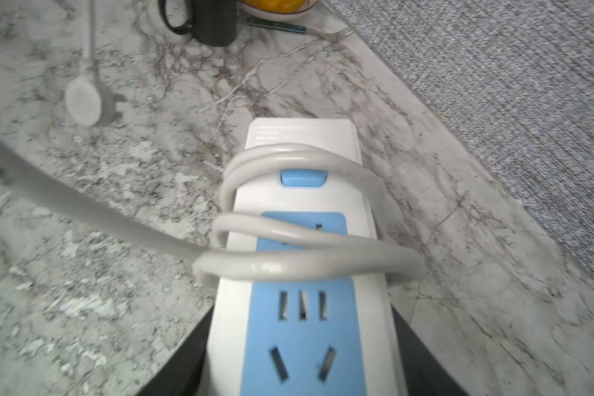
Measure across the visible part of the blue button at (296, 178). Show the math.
True size ≈ 1.8 cm
Endpoints: (280, 178), (326, 178)
Size in the image = 326 − 280 = 46 px
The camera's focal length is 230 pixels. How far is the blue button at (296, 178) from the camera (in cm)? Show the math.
Depth = focal length × true size / size in the image = 230 × 1.8 / 46 = 9.0 cm
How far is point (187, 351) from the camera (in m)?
0.072
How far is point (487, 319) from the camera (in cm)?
30.1
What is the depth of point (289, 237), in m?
0.075
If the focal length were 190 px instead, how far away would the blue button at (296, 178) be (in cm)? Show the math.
Depth = focal length × true size / size in the image = 190 × 1.8 / 46 = 7.4 cm
